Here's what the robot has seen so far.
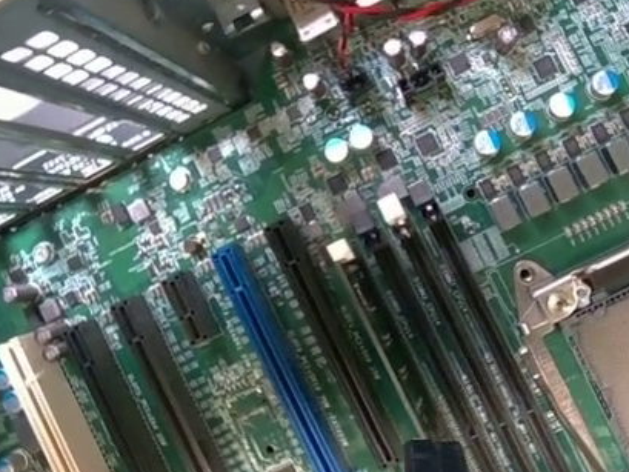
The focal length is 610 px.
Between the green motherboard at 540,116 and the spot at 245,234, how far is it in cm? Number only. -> 10.9
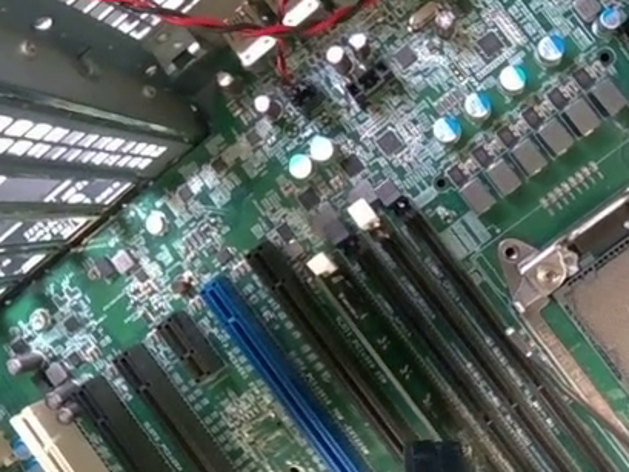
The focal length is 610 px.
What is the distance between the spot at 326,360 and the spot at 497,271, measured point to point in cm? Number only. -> 6.4
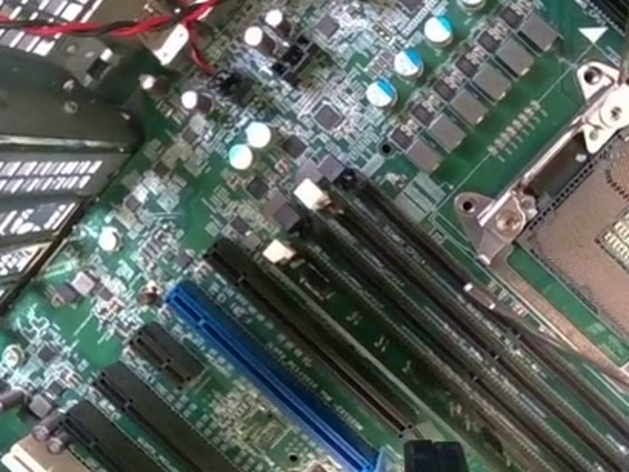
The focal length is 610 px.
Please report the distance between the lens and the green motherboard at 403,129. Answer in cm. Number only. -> 19.6
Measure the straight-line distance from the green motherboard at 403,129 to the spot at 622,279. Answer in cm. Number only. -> 8.6
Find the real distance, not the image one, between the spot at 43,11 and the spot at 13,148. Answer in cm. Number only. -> 3.6
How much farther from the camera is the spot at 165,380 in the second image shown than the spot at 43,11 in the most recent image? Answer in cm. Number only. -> 6.2
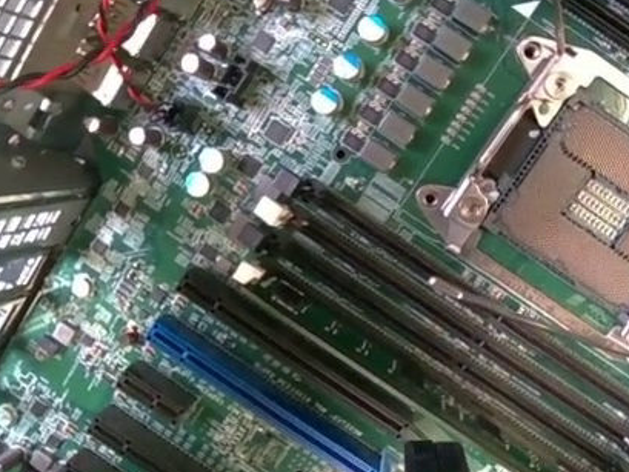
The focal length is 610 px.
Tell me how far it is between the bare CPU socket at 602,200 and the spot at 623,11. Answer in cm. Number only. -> 5.9
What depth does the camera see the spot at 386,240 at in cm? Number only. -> 19.4
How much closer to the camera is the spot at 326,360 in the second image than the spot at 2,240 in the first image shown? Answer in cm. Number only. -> 3.6
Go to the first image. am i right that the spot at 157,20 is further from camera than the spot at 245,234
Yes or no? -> No
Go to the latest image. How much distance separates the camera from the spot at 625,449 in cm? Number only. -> 19.0
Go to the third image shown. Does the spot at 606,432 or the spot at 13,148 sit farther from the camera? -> spot at 606,432
